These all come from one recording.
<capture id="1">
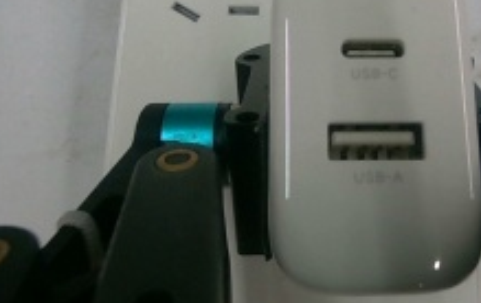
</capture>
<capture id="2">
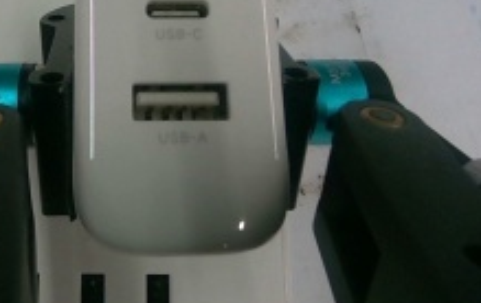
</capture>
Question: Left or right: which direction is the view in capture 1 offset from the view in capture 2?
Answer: left

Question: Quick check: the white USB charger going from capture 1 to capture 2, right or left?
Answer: left

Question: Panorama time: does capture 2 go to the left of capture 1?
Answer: no

